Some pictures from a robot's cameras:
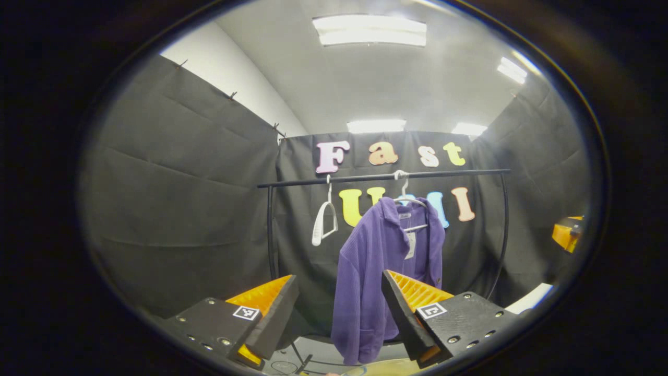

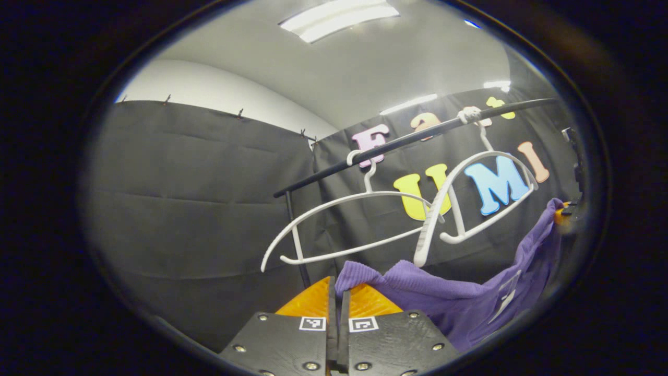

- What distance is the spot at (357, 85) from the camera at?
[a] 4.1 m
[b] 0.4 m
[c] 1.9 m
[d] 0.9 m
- c
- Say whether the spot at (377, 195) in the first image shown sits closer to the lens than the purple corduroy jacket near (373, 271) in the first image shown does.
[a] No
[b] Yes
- a
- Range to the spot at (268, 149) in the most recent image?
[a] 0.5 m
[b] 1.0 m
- b
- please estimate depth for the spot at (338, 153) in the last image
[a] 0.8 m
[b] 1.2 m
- b
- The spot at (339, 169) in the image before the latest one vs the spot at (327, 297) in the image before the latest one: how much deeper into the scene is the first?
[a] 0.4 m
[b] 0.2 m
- a
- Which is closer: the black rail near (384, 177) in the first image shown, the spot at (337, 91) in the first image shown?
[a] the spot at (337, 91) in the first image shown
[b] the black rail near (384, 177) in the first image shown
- b
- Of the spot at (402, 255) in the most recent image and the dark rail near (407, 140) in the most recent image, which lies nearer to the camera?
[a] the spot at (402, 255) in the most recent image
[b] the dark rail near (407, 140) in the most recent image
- b
